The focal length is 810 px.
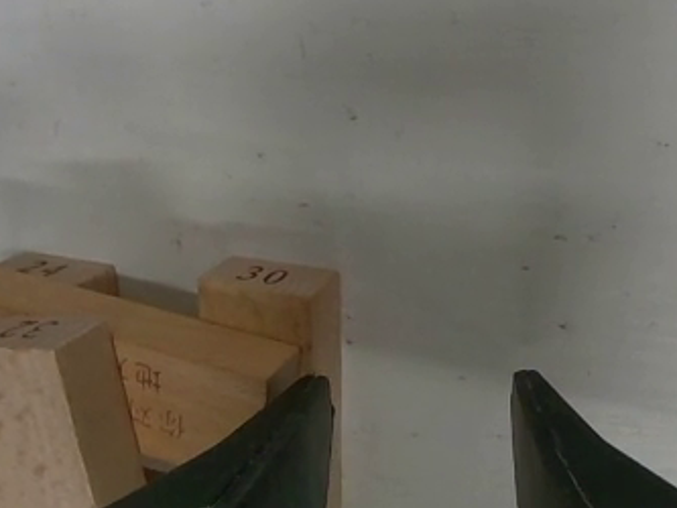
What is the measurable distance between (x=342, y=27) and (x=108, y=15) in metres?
0.049

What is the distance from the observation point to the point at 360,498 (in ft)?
0.589

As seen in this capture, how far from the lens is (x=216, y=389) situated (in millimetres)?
147

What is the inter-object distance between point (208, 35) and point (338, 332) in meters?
0.063

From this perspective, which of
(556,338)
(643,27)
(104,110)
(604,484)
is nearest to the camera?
(604,484)

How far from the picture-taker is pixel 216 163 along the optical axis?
0.544 feet

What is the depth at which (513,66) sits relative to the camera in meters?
0.137

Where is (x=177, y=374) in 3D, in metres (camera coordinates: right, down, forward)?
(-0.029, 0.022, 0.149)

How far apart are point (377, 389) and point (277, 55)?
0.228ft

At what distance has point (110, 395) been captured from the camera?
0.494ft

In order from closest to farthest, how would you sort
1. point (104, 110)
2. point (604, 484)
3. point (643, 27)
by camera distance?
1. point (604, 484)
2. point (643, 27)
3. point (104, 110)

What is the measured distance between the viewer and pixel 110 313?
160 mm

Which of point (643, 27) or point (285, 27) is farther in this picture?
point (285, 27)

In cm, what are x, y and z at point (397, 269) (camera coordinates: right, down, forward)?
(1.2, 0.3, 15.8)

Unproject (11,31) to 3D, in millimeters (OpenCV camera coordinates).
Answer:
(-66, -45, 174)

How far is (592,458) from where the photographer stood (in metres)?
0.095

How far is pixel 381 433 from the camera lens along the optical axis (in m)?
0.172

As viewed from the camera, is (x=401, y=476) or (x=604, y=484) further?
(x=401, y=476)

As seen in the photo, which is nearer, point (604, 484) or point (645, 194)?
point (604, 484)

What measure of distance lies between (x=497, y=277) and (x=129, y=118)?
8.1 centimetres

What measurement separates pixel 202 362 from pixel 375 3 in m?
0.070

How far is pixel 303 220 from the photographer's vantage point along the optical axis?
0.163 meters

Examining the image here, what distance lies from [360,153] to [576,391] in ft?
0.203
